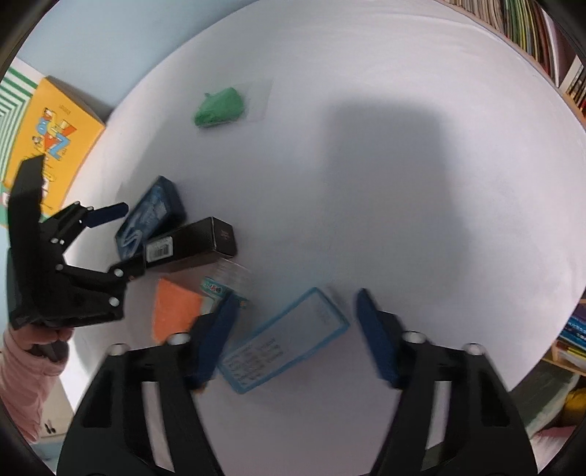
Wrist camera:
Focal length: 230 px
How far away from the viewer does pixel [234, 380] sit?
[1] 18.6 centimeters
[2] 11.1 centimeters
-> [2] 11.1 centimeters
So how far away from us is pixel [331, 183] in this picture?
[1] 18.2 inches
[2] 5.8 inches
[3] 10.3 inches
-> [2] 5.8 inches
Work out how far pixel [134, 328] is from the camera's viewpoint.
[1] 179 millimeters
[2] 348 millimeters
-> [1] 179 millimeters
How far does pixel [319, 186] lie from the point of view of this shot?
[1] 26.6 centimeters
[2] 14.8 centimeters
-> [2] 14.8 centimeters
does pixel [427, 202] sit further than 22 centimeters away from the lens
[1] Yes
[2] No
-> [2] No
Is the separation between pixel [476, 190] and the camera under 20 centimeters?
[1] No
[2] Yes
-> [2] Yes
